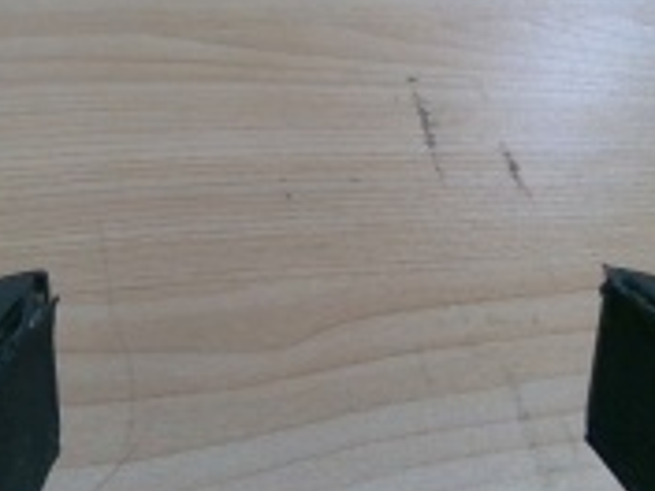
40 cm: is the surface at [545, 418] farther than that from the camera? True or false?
false
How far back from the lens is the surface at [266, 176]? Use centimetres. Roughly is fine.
about 26 cm
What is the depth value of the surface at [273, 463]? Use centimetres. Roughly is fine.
about 19 cm
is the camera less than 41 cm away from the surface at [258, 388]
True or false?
true
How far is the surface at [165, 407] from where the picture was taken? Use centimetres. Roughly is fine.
about 19 cm
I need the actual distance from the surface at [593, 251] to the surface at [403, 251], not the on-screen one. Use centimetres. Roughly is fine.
about 6 cm
